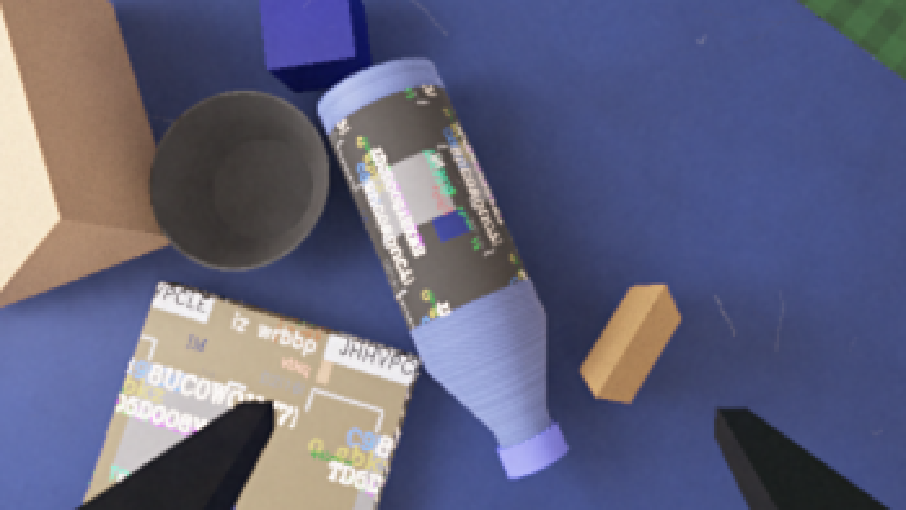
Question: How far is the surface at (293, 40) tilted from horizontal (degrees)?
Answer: 0 degrees

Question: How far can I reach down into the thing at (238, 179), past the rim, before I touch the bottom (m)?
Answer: 0.033 m

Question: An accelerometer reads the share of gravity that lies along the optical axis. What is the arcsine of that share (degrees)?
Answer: 83 degrees

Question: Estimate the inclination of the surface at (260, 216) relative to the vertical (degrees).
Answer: 90 degrees

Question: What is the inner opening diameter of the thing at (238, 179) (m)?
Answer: 0.086 m

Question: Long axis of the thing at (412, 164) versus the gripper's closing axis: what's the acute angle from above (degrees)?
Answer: 65 degrees

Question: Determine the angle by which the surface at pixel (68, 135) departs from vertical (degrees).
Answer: 0 degrees

